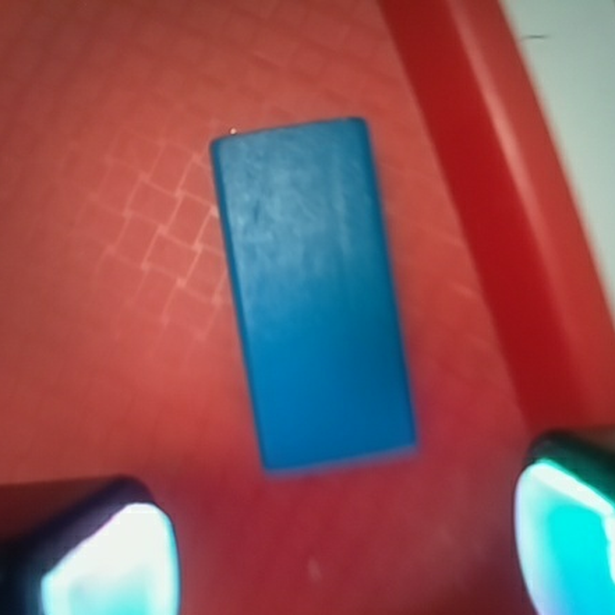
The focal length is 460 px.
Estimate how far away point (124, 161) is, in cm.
10.9
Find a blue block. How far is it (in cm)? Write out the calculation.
Position in the image: (301, 219)
Opposite edges: (286, 127), (342, 460)
Size in pixels = √((342 − 286)² + (460 − 127)²) = 338 px
Actual size ≈ 7.2 cm
Distance = focal length × actual size / size in pixels = 460 × 7.2 / 338 = 9.8 cm
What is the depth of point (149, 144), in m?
0.109
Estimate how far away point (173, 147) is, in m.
0.109
